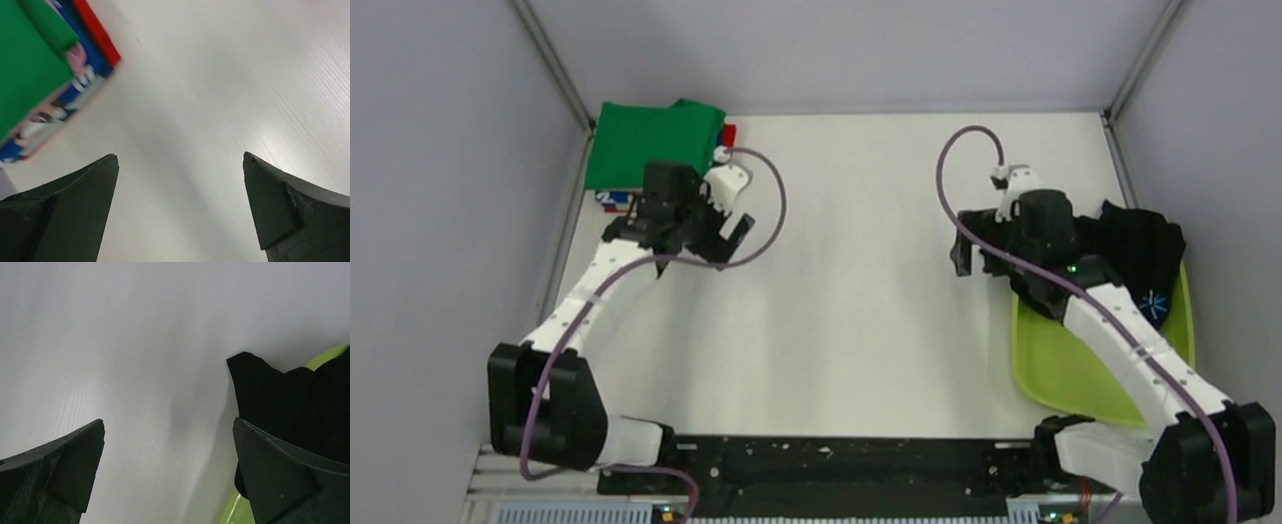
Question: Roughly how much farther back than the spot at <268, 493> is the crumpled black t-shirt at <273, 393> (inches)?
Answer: About 4.1 inches.

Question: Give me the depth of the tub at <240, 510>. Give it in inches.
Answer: Its depth is about 10.3 inches.

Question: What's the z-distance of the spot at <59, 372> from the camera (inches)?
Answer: 11.9 inches from the camera.

